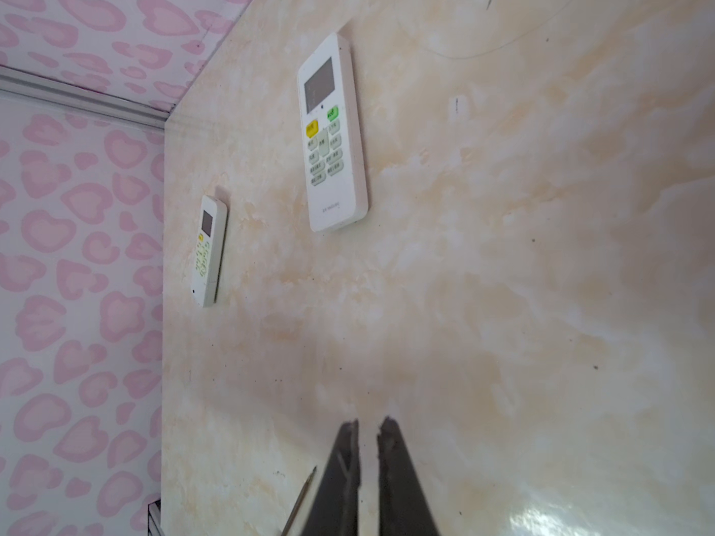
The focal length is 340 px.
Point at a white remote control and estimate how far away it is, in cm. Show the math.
Pixel: (328, 95)
Endpoints: (320, 44), (340, 226)
Apparent size = √((340 - 320)² + (226 - 44)²) = 183 px
Physical size ≈ 13.4 cm
Distance from the camera = focal length × physical size / apparent size = 340 × 13.4 / 183 = 24.9 cm
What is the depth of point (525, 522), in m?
0.156
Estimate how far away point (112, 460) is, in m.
0.645
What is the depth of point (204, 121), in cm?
49.8
